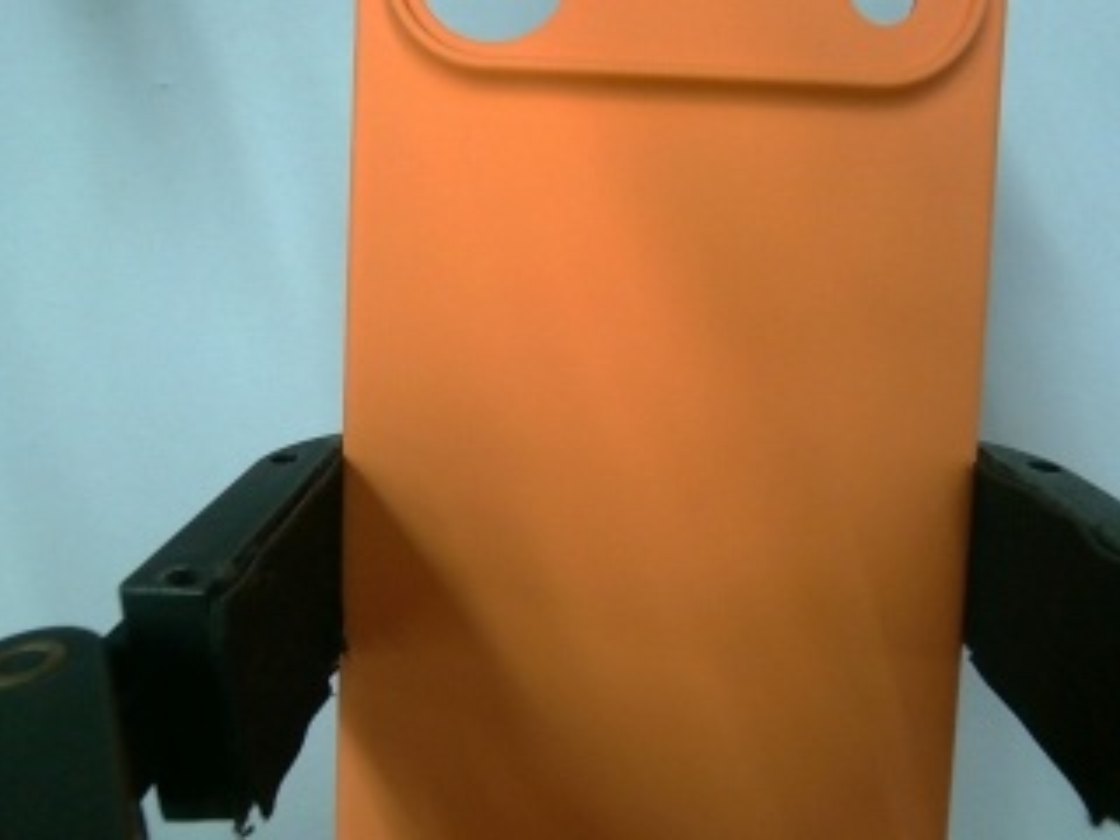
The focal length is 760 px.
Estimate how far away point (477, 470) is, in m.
0.079
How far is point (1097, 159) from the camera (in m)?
0.161
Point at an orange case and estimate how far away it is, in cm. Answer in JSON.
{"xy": [673, 183], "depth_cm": 7.7}
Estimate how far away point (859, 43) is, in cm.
7.7
